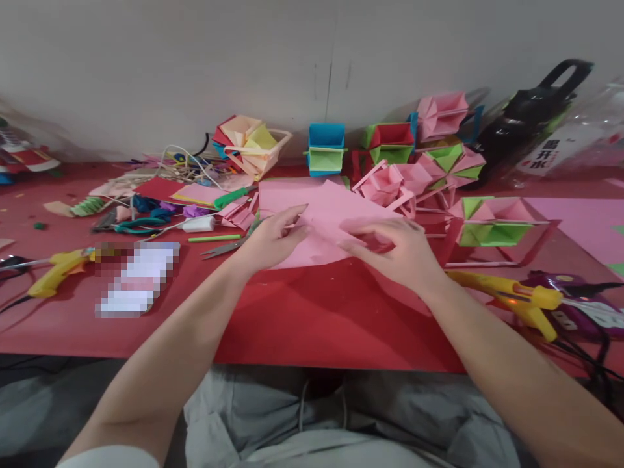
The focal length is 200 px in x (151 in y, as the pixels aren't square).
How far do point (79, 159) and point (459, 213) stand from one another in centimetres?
97.3

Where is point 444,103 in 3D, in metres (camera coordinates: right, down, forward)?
(0.243, -0.322, 0.395)

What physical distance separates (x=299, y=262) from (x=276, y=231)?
0.077 metres

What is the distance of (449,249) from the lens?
1.086ft

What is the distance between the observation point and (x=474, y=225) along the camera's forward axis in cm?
33.9

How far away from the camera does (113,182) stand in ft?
1.694

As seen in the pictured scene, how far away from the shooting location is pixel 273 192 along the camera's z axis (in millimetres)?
499

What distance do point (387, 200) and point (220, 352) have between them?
0.430m

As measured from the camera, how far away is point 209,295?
22.9 cm

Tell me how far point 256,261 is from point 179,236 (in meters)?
0.246

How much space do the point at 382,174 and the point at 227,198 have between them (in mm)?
332

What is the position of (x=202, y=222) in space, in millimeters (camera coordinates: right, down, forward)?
(-223, -32, 398)

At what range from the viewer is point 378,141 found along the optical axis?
0.446 metres

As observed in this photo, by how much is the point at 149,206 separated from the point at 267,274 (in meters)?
0.365

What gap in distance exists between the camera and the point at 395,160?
1.654 ft

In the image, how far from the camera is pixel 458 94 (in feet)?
1.281

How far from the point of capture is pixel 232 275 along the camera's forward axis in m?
0.238

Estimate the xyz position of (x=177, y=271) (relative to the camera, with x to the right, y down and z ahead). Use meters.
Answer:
(-0.236, 0.087, 0.343)
